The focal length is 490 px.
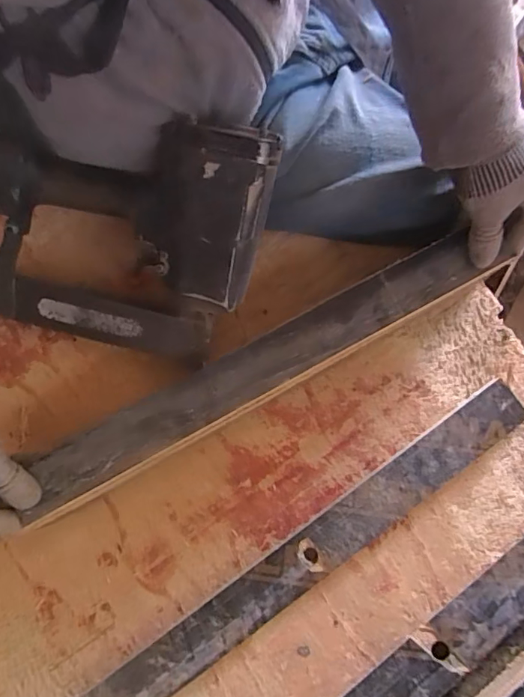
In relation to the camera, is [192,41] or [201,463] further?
[201,463]

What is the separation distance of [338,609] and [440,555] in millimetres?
113

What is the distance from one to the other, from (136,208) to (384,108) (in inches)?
10.08

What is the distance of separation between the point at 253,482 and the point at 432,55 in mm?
389

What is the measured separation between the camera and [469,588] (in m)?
0.459

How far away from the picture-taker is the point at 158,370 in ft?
1.678

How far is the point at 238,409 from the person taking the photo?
44.3 cm

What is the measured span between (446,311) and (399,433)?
0.470 ft

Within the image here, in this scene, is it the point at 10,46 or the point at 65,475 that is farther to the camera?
the point at 65,475

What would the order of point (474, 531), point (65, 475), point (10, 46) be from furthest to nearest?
point (474, 531), point (65, 475), point (10, 46)

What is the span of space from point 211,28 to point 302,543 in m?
0.434

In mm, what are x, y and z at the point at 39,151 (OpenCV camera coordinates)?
(-191, -168, 432)

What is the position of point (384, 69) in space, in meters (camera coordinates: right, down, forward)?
(0.128, -0.292, 0.534)

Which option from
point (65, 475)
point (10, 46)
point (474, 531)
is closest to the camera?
point (10, 46)

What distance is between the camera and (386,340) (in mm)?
525

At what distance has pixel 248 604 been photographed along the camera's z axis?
45.0 cm

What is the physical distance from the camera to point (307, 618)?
461 mm

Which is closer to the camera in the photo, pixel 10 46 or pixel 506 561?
pixel 10 46

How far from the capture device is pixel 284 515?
1.580 feet

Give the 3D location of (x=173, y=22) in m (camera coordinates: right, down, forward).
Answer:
(-0.062, -0.227, 0.357)

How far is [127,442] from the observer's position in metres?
0.434

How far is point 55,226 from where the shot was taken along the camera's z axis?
0.547 metres

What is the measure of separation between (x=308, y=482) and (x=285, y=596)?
0.353 ft
